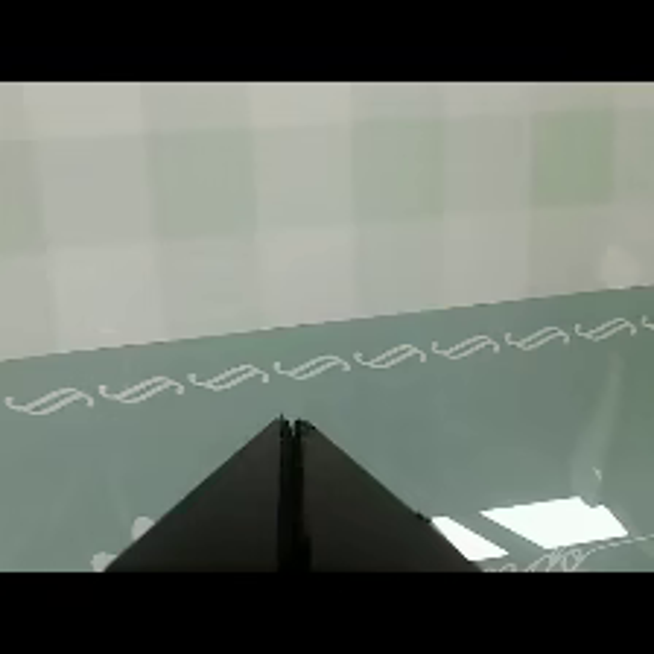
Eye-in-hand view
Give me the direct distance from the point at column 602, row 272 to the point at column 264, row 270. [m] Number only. 0.157
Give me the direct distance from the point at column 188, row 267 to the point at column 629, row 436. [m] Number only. 0.231
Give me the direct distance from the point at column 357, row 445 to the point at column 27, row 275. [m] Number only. 0.155
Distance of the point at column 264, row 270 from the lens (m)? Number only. 0.285
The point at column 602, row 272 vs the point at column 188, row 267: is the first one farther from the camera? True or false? True
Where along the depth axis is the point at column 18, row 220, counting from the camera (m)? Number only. 0.258
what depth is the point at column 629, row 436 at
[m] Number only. 0.347
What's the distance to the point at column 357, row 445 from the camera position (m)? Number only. 0.314
